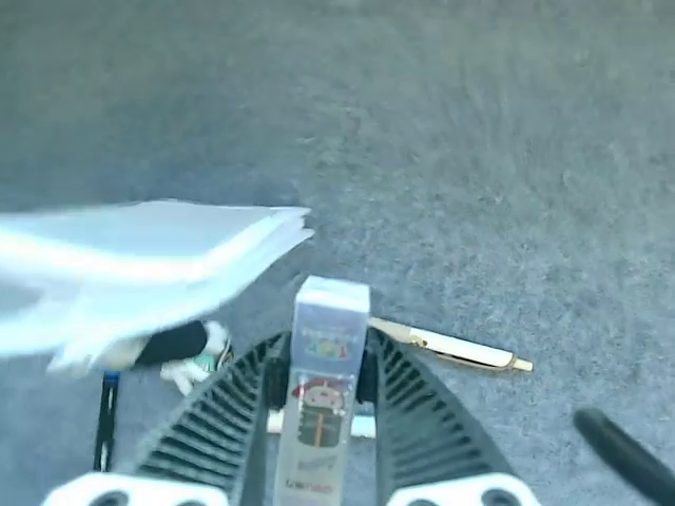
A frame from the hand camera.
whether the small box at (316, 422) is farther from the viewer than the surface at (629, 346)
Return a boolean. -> false
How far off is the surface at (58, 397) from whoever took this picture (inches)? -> 13.5in
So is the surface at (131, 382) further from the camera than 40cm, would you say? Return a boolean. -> false
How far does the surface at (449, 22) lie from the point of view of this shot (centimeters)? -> 35.2cm
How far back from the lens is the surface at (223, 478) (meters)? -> 0.079m
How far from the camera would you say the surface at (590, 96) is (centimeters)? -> 32.4cm
